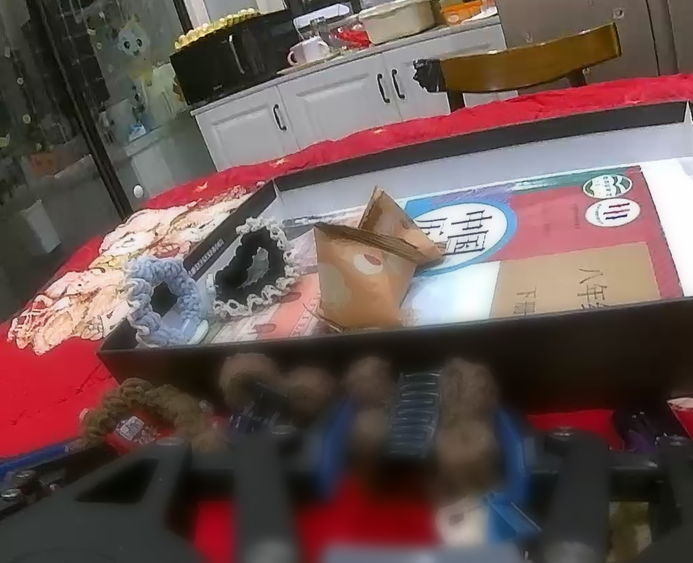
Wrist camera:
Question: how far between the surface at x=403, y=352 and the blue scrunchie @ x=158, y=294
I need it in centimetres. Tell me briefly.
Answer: It's about 18.0cm.

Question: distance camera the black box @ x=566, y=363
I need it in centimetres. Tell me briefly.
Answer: Estimated at 14.9cm.

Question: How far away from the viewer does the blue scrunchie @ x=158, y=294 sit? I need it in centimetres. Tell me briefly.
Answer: The depth is 29.2cm.

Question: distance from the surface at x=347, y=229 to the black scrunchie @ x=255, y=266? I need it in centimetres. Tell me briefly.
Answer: About 12.6cm.

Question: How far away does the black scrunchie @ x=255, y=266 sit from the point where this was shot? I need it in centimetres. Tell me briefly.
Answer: I'd say 34.3cm.

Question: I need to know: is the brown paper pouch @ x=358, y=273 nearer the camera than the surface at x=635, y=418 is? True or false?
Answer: False

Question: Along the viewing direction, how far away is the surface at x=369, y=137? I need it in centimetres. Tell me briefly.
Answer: Estimated at 57.8cm.

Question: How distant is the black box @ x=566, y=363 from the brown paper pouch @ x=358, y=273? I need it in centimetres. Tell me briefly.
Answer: Around 10.3cm, point to point.

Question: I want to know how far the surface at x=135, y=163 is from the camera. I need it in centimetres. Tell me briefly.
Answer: Roughly 205.0cm.

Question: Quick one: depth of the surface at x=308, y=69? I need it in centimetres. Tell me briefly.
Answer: The camera is 184.1cm from the surface at x=308, y=69.

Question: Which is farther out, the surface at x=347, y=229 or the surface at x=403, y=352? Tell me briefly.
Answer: The surface at x=347, y=229, by depth.

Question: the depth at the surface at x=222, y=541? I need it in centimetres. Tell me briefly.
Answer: It's 15.8cm away.

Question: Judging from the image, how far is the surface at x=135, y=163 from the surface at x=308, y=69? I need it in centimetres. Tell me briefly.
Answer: Somewhere around 84.1cm.

